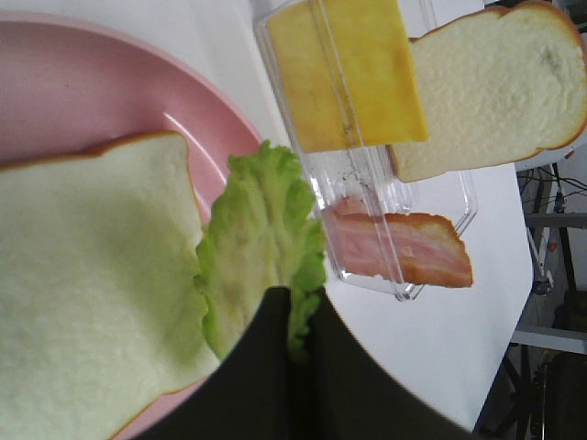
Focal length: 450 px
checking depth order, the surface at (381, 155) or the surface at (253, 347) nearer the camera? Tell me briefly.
The surface at (253, 347) is closer.

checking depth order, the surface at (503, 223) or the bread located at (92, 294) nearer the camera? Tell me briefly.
The bread located at (92, 294) is closer.

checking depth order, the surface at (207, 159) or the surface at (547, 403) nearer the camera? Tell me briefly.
The surface at (207, 159) is closer.

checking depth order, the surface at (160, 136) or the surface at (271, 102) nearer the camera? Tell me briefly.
The surface at (160, 136) is closer.

